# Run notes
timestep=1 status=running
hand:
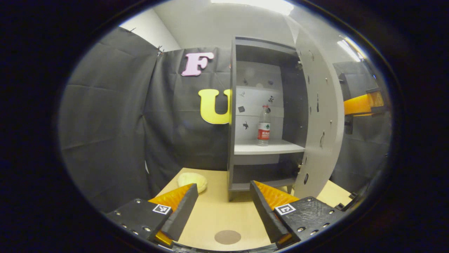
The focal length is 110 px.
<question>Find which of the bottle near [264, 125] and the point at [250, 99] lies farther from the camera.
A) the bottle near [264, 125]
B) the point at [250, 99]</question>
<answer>B) the point at [250, 99]</answer>
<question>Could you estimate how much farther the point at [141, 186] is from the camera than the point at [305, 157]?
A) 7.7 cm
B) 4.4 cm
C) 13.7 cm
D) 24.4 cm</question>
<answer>D) 24.4 cm</answer>
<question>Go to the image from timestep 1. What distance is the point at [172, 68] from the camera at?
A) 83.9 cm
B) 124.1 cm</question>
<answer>A) 83.9 cm</answer>
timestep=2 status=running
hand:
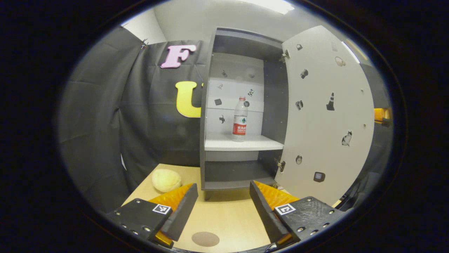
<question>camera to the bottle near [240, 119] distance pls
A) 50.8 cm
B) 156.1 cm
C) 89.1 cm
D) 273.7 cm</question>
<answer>A) 50.8 cm</answer>
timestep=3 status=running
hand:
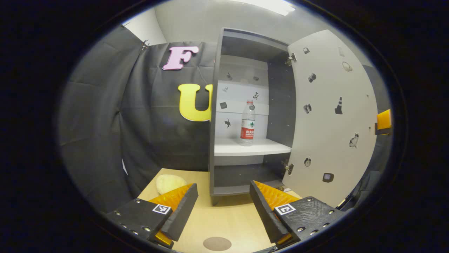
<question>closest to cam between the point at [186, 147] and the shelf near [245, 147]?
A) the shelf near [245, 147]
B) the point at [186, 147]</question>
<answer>A) the shelf near [245, 147]</answer>
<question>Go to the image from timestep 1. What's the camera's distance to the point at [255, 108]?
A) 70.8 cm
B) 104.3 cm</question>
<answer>A) 70.8 cm</answer>
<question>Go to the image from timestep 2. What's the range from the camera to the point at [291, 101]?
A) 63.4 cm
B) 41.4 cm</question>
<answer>B) 41.4 cm</answer>
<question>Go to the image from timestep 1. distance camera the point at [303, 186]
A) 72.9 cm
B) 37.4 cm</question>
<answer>B) 37.4 cm</answer>
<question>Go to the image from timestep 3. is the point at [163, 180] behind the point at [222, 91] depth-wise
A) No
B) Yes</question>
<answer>A) No</answer>
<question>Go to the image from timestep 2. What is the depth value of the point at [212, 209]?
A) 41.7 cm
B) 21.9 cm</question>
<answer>A) 41.7 cm</answer>
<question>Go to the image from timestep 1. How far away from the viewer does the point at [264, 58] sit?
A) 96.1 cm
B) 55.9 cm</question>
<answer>B) 55.9 cm</answer>
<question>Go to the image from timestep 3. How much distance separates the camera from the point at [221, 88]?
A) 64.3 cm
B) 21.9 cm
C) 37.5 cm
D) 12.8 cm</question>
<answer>A) 64.3 cm</answer>
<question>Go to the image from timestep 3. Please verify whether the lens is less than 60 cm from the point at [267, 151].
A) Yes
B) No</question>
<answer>A) Yes</answer>
